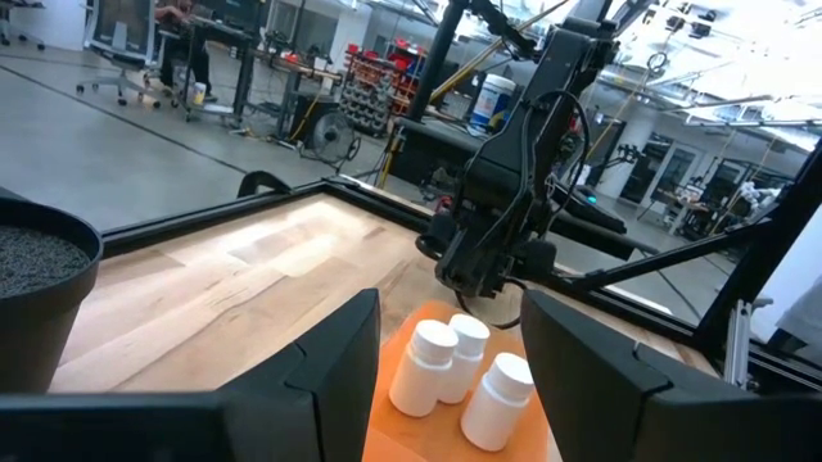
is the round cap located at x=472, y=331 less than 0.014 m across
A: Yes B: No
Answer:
B
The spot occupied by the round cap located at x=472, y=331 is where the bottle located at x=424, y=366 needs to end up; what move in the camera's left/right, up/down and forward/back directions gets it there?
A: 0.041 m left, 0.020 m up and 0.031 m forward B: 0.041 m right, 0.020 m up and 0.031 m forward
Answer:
B
